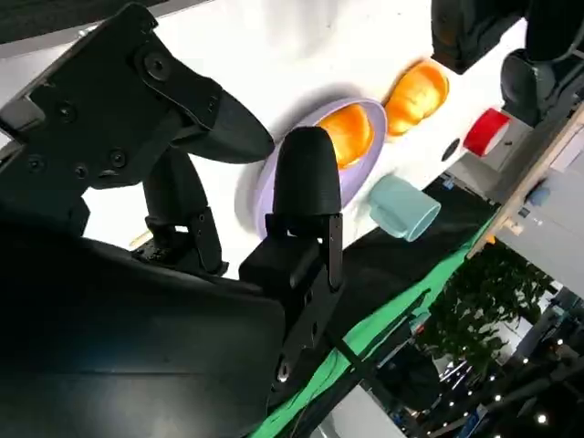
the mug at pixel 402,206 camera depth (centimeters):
56.5
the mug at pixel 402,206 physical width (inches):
4.6
